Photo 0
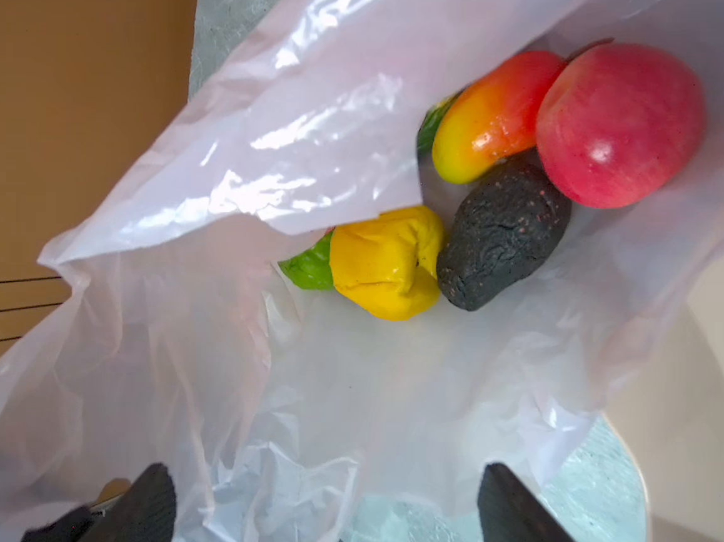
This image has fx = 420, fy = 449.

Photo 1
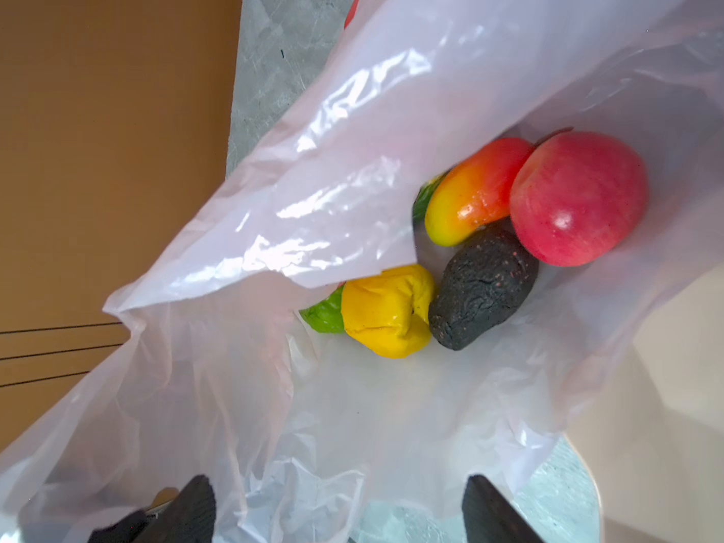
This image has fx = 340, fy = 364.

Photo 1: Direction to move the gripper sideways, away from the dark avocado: left.
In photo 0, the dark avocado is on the right.
